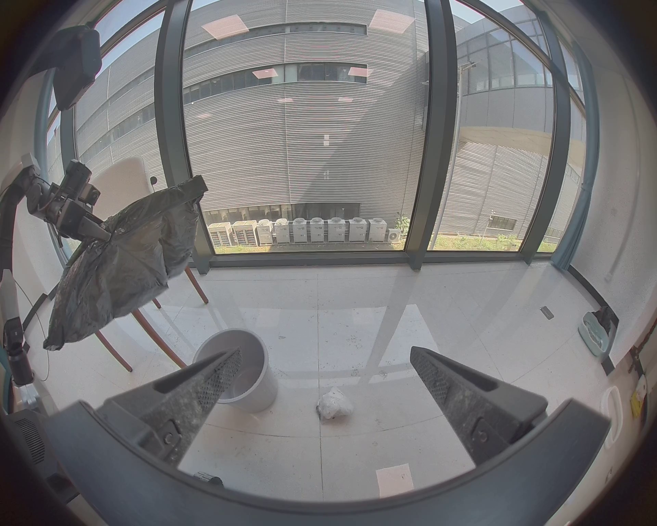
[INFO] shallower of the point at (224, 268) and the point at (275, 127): the point at (275, 127)
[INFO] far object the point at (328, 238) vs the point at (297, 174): the point at (328, 238)
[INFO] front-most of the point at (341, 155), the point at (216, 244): the point at (341, 155)
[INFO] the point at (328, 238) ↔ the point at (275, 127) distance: 733mm
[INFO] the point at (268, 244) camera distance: 1179mm
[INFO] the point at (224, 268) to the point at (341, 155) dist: 1046mm
